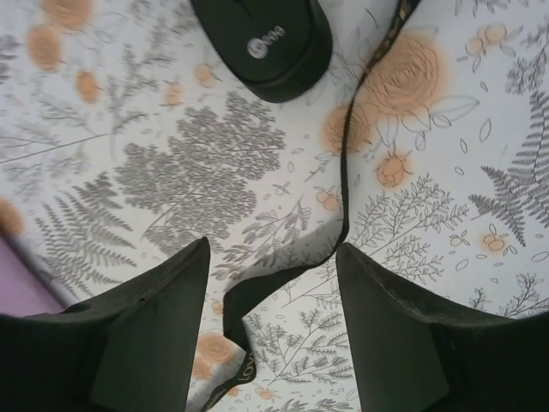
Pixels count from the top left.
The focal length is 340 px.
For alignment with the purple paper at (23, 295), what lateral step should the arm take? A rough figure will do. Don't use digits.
Left by twenty-five centimetres
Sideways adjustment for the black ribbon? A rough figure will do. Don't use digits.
Left by two centimetres
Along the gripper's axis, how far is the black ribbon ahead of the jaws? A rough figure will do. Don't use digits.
Four centimetres
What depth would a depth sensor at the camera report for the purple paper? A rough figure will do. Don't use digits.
Thirty-three centimetres
